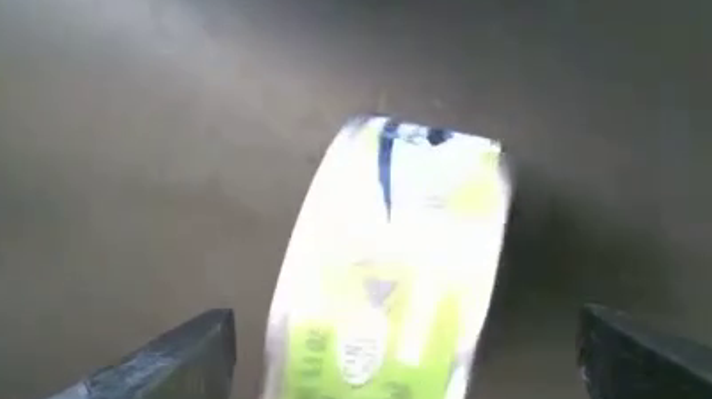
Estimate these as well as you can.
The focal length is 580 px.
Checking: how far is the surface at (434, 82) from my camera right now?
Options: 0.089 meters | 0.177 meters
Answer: 0.177 meters
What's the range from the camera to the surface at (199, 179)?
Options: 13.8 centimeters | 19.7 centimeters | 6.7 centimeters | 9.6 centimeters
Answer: 19.7 centimeters
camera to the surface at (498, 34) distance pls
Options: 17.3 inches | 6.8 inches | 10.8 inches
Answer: 6.8 inches
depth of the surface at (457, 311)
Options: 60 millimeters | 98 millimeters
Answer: 98 millimeters
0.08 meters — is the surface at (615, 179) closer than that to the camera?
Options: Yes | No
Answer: No
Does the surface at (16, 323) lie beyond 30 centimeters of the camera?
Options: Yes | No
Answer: No
